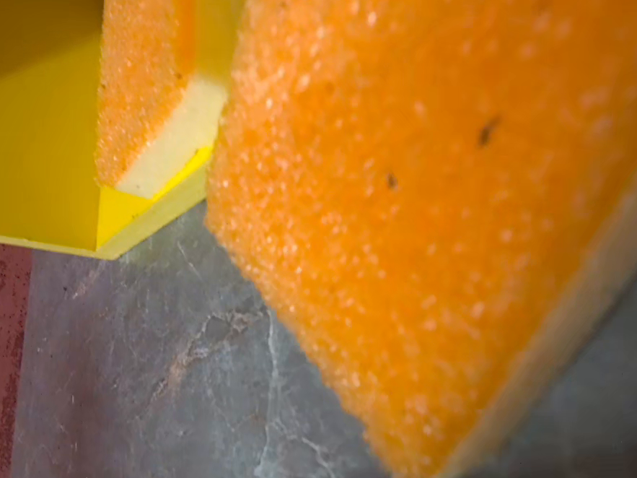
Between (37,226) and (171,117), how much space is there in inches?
5.15

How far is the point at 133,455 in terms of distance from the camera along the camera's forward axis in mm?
188

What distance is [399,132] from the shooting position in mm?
65

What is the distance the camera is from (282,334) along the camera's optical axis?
0.395ft

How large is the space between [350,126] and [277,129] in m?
0.016

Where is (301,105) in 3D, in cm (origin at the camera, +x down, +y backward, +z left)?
(-1.9, -7.9, 0.3)

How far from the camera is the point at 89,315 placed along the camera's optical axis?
0.901ft

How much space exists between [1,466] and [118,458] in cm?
40.2

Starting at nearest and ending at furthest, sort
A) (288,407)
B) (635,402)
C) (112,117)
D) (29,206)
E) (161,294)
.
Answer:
(635,402) < (288,407) < (112,117) < (161,294) < (29,206)

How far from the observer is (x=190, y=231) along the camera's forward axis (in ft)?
0.576

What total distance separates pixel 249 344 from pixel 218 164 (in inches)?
2.09

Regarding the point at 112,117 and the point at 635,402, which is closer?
the point at 635,402

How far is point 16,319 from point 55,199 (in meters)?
0.378

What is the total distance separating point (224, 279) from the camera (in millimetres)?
150

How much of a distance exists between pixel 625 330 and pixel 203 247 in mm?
129

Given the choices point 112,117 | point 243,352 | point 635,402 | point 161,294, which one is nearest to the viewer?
point 635,402

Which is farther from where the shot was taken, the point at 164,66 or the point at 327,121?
the point at 164,66

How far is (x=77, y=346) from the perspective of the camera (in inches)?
11.37

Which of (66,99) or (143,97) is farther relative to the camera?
(66,99)

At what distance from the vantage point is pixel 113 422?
0.213 meters

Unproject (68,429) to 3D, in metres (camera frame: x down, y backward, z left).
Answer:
(0.109, -0.277, 0.152)

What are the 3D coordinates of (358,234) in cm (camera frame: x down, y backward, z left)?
(0.0, -6.9, -0.5)

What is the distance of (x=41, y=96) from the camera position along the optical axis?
23.1 centimetres
